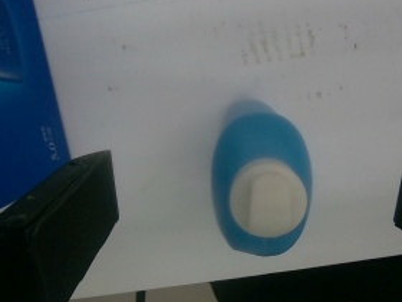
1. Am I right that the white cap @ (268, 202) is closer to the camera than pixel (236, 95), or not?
Yes
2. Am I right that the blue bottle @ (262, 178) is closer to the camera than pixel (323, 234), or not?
Yes
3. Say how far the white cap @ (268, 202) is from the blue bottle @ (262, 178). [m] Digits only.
0.010
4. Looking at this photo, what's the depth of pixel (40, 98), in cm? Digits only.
28.4
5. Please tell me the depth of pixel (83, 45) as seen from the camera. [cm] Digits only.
30.1
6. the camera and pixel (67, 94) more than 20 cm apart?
Yes
